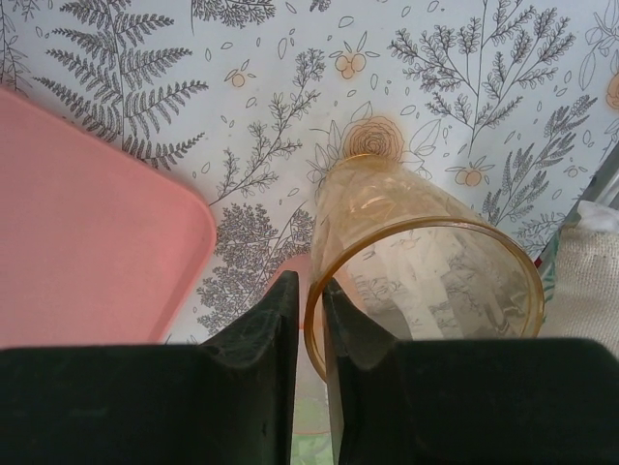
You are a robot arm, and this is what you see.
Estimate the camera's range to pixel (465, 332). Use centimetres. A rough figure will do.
16 cm

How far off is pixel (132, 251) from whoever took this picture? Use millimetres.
268 mm

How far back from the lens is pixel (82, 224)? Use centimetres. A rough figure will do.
26 cm

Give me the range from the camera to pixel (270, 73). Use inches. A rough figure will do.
9 in

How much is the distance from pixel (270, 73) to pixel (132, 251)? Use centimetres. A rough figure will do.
15 cm

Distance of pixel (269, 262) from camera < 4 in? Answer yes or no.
no

